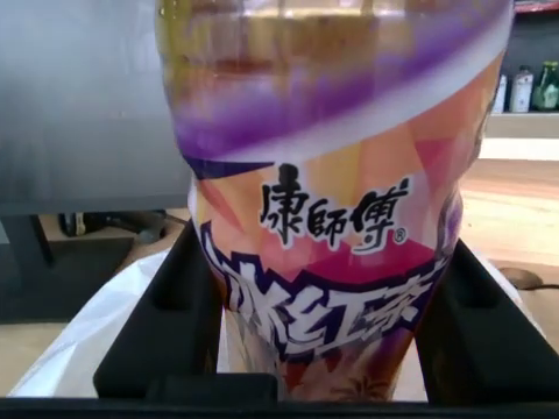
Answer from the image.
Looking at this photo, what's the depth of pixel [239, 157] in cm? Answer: 6.2 cm
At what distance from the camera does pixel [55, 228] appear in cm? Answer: 61.8 cm
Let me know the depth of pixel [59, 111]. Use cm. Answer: 42.7 cm
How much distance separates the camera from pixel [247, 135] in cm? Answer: 5.9 cm
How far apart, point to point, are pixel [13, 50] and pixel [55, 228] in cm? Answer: 29.2 cm
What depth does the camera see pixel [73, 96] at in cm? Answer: 42.2 cm
